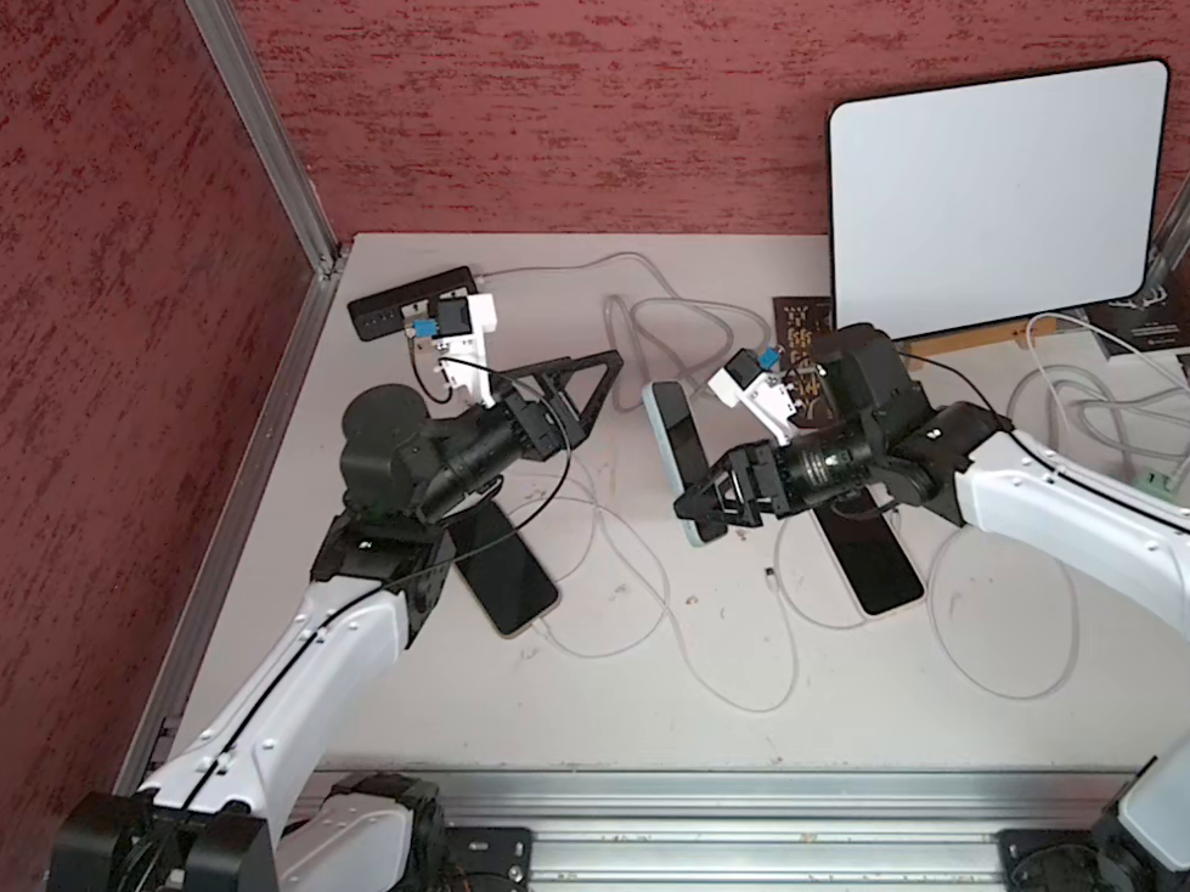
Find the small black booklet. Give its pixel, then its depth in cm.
(1163, 320), 115.1 cm
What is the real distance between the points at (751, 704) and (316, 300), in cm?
81.8
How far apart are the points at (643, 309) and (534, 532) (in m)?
0.339
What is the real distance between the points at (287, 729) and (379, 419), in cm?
20.2
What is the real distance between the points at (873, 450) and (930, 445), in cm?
5.5
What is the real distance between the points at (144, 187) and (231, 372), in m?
0.249
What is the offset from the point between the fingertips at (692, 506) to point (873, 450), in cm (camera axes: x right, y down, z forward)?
14.0, -6.4, -10.7
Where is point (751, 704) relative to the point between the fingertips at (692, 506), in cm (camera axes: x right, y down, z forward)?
5.6, 20.3, 6.5
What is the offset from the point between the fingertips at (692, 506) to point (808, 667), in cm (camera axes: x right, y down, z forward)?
11.5, 18.0, 9.6
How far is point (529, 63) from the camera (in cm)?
104.3
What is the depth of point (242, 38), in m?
1.008
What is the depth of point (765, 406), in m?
0.756
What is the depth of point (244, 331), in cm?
107.5
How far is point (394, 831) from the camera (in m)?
0.626
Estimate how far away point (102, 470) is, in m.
0.821
